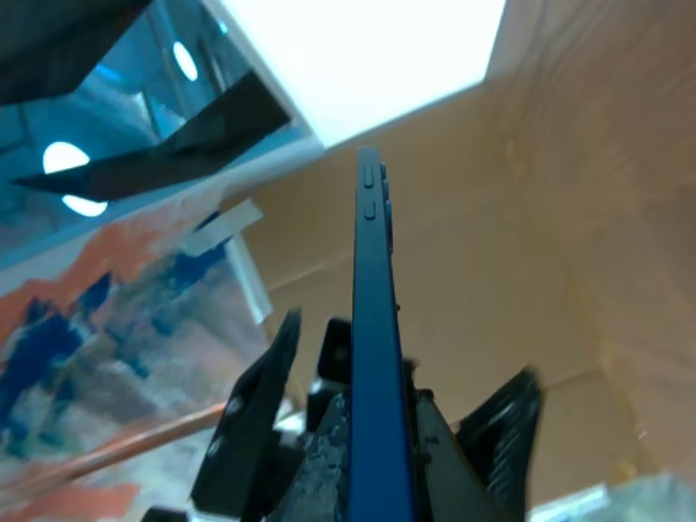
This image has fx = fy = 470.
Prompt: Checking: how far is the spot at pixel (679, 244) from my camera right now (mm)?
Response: ~480 mm

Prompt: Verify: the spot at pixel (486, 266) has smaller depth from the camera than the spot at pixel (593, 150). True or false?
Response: False

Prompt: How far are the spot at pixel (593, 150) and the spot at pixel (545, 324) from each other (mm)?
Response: ~417 mm

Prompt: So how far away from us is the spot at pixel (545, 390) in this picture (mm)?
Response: ~895 mm

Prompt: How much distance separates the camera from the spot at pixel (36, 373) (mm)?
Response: ~952 mm

